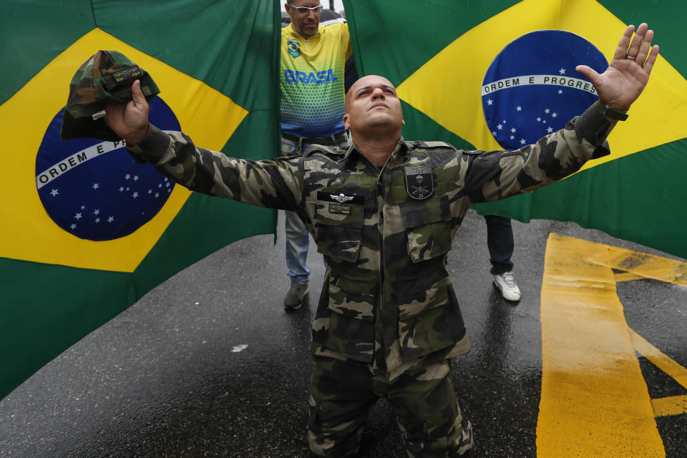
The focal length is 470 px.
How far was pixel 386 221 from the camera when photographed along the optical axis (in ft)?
6.14

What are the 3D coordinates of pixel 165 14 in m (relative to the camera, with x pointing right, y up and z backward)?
(-0.94, 1.14, -2.47)

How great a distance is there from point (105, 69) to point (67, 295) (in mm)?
1169

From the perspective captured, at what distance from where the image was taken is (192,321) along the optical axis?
3.54 m

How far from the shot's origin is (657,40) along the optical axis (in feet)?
8.48

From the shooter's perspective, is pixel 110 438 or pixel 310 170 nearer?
pixel 310 170

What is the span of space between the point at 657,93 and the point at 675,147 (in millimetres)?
321

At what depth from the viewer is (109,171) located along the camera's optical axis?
90.1 inches

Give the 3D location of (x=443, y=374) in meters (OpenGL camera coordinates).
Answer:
(0.42, -0.62, -1.97)

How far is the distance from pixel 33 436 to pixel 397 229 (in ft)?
7.30

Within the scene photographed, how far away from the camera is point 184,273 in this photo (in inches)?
168

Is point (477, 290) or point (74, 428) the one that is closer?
point (74, 428)

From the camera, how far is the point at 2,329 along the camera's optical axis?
1.93m

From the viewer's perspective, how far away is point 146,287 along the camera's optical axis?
2551 mm

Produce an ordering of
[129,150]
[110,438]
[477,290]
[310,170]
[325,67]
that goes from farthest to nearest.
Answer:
[477,290]
[325,67]
[110,438]
[310,170]
[129,150]

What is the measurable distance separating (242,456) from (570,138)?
2060 mm

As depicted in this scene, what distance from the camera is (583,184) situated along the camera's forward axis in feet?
9.62

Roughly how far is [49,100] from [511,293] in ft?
10.5

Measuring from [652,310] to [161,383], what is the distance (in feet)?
11.3

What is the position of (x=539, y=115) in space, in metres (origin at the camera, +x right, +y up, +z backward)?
(1.20, 0.70, -2.87)

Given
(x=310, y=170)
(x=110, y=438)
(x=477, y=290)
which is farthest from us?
(x=477, y=290)

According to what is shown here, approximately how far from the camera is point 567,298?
11.9 ft

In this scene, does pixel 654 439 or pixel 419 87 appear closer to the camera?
pixel 654 439
